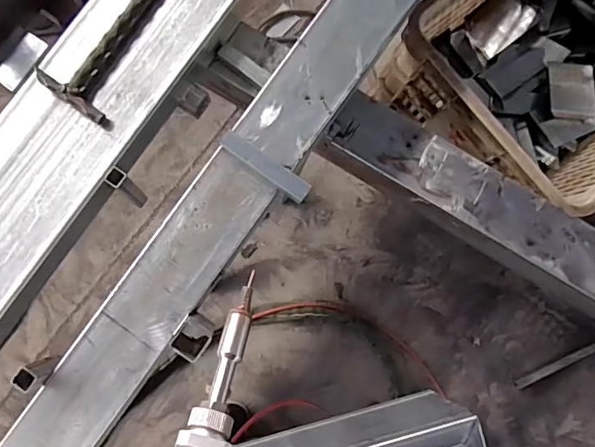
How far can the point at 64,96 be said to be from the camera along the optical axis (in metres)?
0.51

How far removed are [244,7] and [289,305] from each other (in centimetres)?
79.2

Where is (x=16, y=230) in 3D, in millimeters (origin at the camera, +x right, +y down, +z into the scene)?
(-317, 8, 495)

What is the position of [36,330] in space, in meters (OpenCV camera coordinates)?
(-0.675, 0.277, 1.132)

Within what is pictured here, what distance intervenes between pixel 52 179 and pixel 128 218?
70.9cm

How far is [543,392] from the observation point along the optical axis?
51.32 inches

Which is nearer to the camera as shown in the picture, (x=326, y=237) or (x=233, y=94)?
(x=233, y=94)

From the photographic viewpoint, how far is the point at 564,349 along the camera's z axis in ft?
4.17

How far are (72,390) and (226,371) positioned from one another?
0.24 m

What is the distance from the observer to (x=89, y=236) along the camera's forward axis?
3.801 ft

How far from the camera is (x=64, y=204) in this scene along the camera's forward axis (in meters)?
0.51

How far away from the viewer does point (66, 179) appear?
51.1cm

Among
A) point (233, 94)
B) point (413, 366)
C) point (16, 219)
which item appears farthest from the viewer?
point (413, 366)

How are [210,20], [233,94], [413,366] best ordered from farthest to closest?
[413,366]
[233,94]
[210,20]

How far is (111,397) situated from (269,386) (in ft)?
2.53

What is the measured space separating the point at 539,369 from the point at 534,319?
0.479 feet

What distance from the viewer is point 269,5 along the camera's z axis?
128.7 cm

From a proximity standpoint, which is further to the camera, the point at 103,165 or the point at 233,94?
the point at 233,94

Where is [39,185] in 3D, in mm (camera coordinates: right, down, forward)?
(-295, -43, 507)

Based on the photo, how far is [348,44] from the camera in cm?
52.1

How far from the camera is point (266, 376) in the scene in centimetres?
117.0

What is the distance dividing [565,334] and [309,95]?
1.10 m
